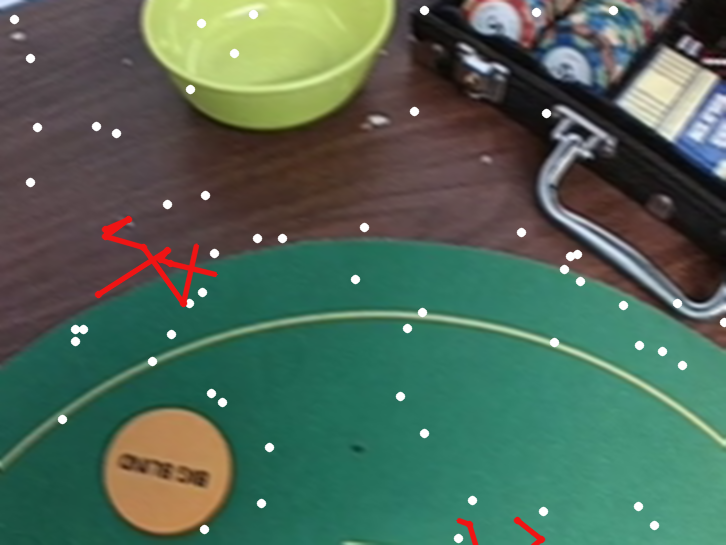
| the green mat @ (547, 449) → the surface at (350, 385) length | 0.081 m |
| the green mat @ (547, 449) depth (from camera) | 0.288 m |
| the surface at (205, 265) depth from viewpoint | 0.324 m |
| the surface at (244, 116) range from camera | 0.334 m |
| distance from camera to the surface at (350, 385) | 0.299 m |
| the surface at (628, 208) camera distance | 0.349 m |
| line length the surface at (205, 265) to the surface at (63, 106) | 0.129 m |
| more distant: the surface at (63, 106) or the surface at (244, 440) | the surface at (63, 106) |
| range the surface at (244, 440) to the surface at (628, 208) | 0.204 m |
